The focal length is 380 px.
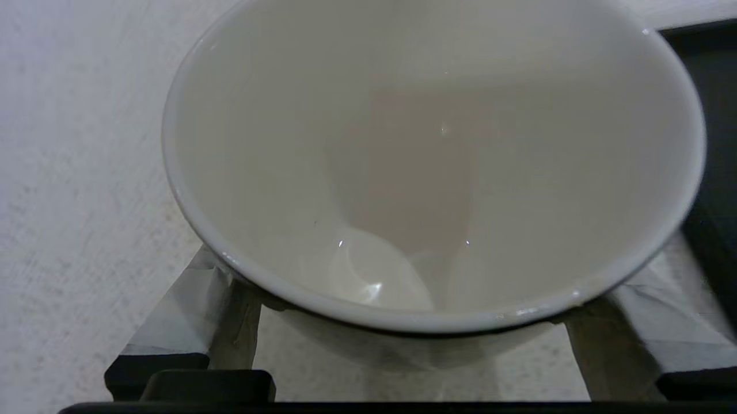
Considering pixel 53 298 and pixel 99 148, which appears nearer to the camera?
pixel 53 298

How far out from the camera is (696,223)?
0.573 feet

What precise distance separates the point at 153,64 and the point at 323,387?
258 millimetres

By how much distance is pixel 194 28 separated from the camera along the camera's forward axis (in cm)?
28.8

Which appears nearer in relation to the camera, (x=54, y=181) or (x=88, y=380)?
(x=88, y=380)

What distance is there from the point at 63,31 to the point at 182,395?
37.2cm

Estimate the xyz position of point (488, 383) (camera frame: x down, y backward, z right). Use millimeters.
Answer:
(73, -159, 50)

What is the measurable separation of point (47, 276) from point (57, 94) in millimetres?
149

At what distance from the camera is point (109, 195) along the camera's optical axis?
0.223 metres

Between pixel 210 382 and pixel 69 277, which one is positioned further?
pixel 69 277

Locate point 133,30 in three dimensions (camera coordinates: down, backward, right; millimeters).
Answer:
(-146, -297, -190)

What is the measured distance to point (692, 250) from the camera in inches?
6.63

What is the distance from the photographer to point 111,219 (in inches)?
8.44

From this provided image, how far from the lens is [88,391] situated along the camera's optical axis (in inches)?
6.74

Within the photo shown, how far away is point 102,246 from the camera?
20.7cm

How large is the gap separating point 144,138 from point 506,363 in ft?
0.815

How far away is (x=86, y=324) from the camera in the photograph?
18.7 cm
